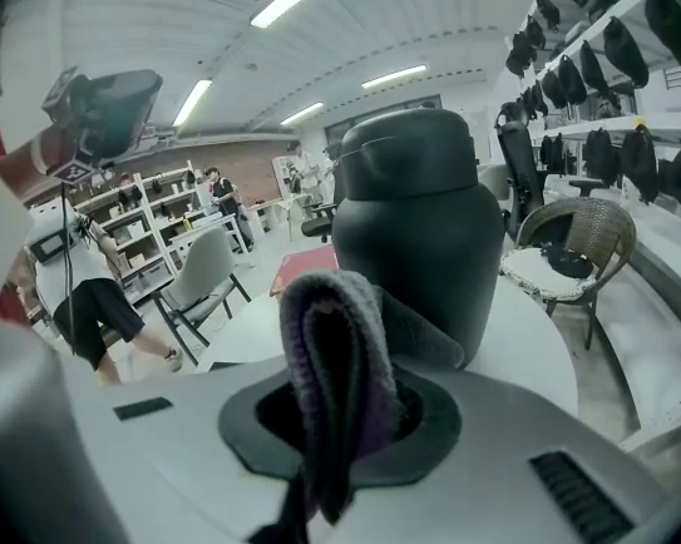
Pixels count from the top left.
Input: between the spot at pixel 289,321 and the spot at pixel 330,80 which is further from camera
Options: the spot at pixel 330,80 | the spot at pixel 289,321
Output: the spot at pixel 330,80
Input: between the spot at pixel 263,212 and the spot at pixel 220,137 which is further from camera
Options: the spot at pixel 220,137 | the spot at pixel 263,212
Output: the spot at pixel 263,212
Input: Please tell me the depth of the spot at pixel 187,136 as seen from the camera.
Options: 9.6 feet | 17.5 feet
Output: 9.6 feet
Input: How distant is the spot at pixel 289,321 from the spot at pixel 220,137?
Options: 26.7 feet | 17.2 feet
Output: 17.2 feet
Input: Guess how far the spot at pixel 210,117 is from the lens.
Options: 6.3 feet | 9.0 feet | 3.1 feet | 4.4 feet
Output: 9.0 feet
